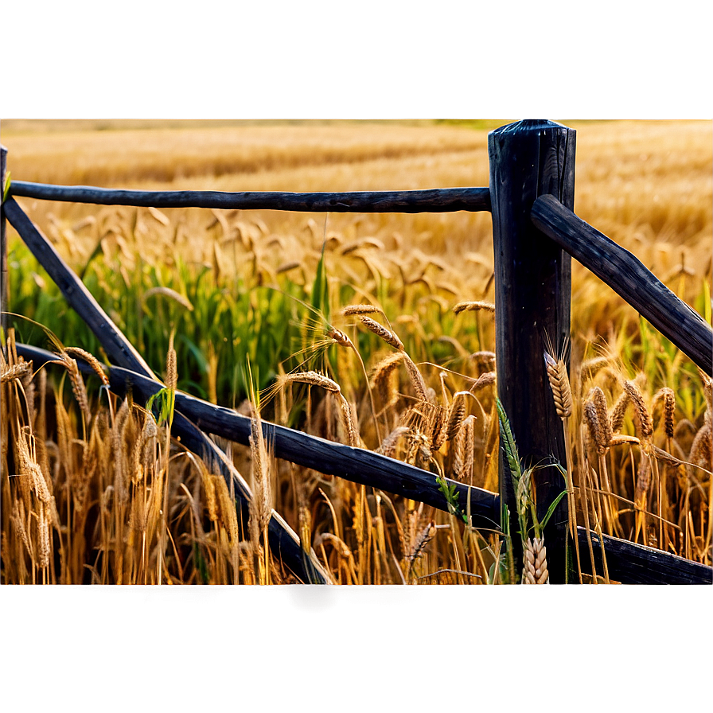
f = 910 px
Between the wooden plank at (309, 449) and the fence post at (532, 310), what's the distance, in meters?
It's about 0.38 m.
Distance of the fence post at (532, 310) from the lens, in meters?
1.24 m or so.
